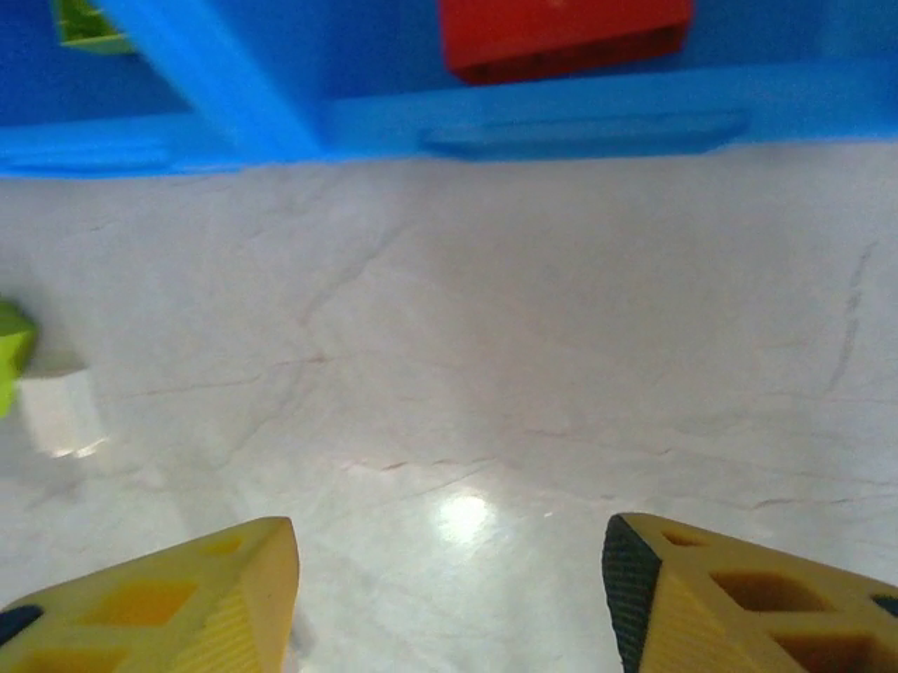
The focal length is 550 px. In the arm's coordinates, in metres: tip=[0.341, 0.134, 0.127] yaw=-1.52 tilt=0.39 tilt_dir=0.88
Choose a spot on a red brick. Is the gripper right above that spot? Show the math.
Red brick: pixel (561, 30)
Where the gripper would land: (542, 372)
Gap right in the image ≈ 0.008 m
Gap up in the image ≈ 0.102 m
Image right, in the arm's axes = (cos(yaw), sin(yaw)) = (cos(-1.52), sin(-1.52)) = (0.051, -0.999)
Image up, in the arm's axes = (-sin(yaw), cos(yaw)) = (0.999, 0.051)
Move = gap right * image right + gap up * image up = 0.008 * (0.051, -0.999) + 0.102 * (0.999, 0.051) = (0.102, -0.003) m
Goal = tip + move = (0.341, 0.134) + (0.102, -0.003) = (0.443, 0.131) m
Length of the move = sqrt(0.102^2 + (-0.003)^2) = 0.102 m
Lined up (within 0.02 m)? 0.102 >= 0.02, so no
